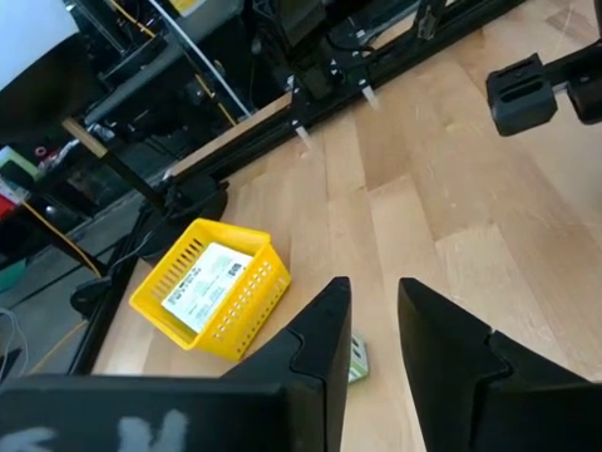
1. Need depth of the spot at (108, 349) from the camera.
508 millimetres
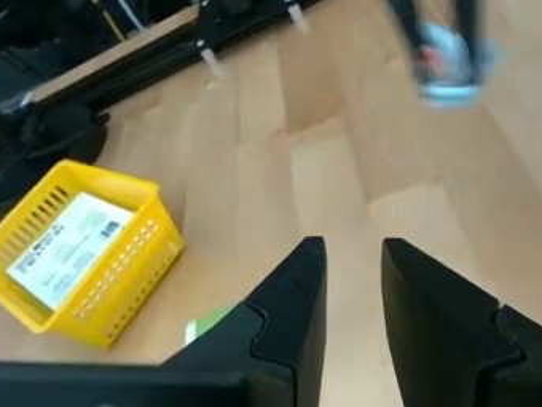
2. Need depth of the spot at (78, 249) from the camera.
385 millimetres
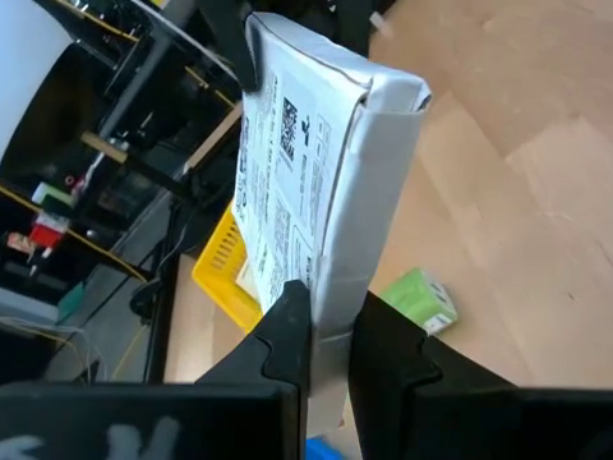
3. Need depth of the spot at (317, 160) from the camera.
84 millimetres
